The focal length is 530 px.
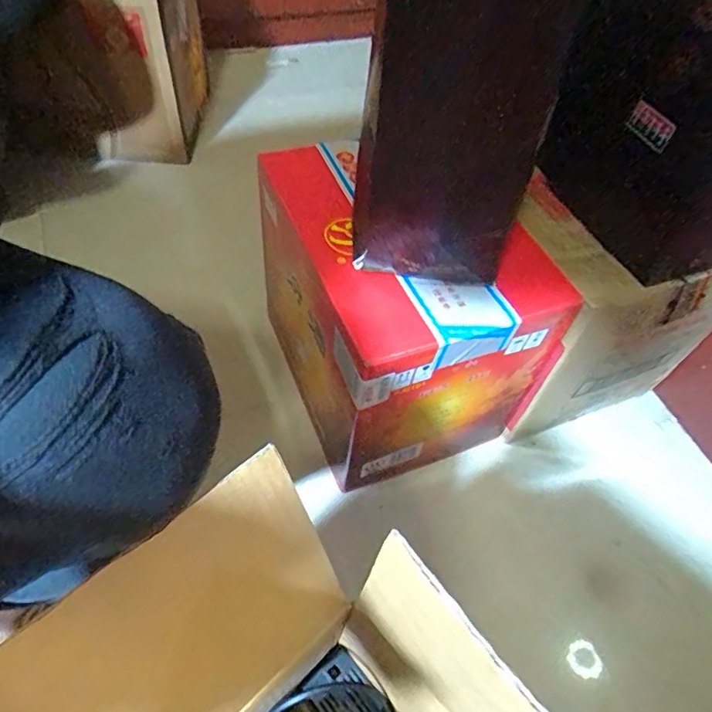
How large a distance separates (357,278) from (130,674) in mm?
374

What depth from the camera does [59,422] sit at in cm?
18.7

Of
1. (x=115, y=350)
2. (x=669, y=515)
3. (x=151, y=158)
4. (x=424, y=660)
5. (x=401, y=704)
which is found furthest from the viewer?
(x=151, y=158)

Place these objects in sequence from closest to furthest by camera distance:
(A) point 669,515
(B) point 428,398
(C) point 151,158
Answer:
(B) point 428,398 < (A) point 669,515 < (C) point 151,158

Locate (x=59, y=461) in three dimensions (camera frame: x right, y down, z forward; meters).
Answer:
(-0.104, 0.037, 0.187)

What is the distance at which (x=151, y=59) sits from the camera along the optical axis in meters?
0.868

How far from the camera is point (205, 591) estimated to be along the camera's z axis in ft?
0.898

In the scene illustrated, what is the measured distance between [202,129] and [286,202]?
0.644m

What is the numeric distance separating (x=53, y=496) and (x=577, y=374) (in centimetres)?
56.8

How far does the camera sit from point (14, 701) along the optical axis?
0.222 metres

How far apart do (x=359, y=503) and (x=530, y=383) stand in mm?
266

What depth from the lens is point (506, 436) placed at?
0.758 meters

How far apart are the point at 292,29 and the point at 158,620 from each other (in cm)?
133.0

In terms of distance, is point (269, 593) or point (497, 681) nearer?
point (497, 681)

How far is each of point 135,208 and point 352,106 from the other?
53.7 centimetres

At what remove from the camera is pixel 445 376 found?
0.537 m

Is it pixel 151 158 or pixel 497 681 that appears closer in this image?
pixel 497 681

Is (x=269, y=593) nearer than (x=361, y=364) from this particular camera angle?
Yes

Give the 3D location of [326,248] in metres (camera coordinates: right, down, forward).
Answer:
(-0.030, -0.110, 0.544)

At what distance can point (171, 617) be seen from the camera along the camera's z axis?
265 mm

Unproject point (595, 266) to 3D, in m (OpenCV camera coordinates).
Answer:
(0.252, -0.095, 0.560)

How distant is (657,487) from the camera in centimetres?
72.3

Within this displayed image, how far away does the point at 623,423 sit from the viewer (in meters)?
0.775
